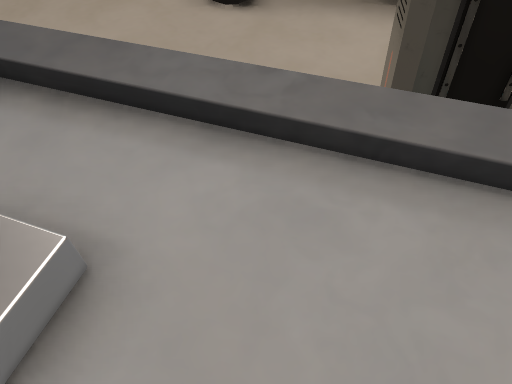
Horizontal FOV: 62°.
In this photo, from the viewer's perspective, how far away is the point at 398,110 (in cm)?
26.6

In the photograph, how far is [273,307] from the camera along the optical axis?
0.680 ft

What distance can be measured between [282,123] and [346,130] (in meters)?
0.041

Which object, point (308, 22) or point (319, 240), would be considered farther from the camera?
point (308, 22)

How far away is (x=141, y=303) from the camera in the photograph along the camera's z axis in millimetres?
212

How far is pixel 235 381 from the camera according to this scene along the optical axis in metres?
0.186

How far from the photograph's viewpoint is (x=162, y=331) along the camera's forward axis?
0.664 ft

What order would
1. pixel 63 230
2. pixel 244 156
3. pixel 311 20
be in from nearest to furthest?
pixel 63 230, pixel 244 156, pixel 311 20

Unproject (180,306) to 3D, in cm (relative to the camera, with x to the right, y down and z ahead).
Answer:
(-3.7, 5.7, 21.0)

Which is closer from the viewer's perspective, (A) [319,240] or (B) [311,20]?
(A) [319,240]

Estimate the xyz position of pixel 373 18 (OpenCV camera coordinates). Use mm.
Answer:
(560, -827, 2024)

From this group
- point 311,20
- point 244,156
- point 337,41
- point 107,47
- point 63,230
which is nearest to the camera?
point 63,230

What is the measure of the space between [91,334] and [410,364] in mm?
148

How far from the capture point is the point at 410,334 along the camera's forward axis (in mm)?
195

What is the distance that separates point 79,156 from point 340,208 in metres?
0.174

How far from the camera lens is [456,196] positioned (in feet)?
0.804

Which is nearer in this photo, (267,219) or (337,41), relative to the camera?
(267,219)

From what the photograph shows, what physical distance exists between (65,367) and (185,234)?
0.281ft

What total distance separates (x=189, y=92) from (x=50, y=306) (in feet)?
0.519

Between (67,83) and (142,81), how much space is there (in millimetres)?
67

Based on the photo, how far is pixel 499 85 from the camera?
1.935ft

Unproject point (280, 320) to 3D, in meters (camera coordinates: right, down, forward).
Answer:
(0.012, 0.061, 0.203)

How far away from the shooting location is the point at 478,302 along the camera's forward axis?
0.203 metres
